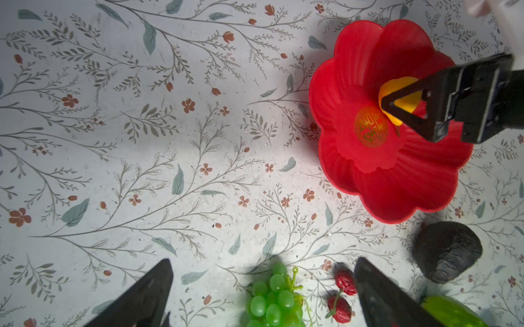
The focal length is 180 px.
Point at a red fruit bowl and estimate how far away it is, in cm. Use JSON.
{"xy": [401, 172], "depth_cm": 28.6}
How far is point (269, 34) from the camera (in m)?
0.264
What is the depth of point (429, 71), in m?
0.273
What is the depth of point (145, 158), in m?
0.222
